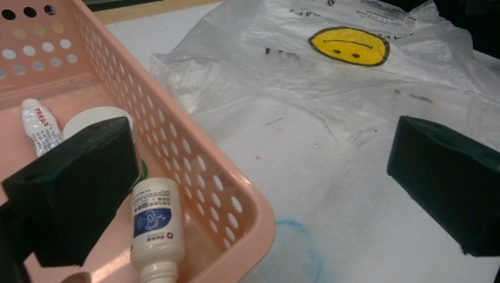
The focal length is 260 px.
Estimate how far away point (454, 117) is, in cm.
30.3
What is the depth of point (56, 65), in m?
0.256
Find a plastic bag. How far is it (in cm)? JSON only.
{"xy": [297, 109], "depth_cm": 28.4}
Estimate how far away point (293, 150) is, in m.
0.243
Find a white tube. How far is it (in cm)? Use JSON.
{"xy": [40, 125], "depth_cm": 20.3}
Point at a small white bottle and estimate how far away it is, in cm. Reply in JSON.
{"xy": [158, 245], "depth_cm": 14.1}
